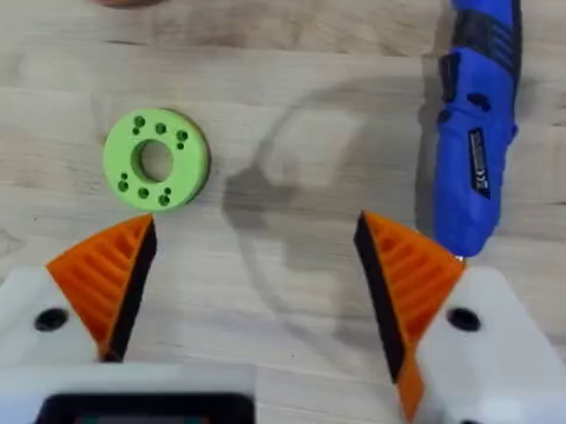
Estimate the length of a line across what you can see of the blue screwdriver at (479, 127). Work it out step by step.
Real size ≈ 5.4 cm
Edge pixels: (437, 126), (516, 129)
Size in pixels = √((516 - 437)² + (129 - 126)²) = 79 px
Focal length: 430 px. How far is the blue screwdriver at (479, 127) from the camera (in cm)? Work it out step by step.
Distance from the camera = focal length · real size / size in pixels = 430 · 5.4 / 79 = 29.4 cm
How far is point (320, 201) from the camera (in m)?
0.368
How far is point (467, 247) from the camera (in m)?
0.319
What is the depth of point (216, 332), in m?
0.401
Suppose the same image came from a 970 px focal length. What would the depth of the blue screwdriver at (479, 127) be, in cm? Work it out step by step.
Distance from the camera = focal length · real size / size in pixels = 970 · 5.4 / 79 = 66.3 cm
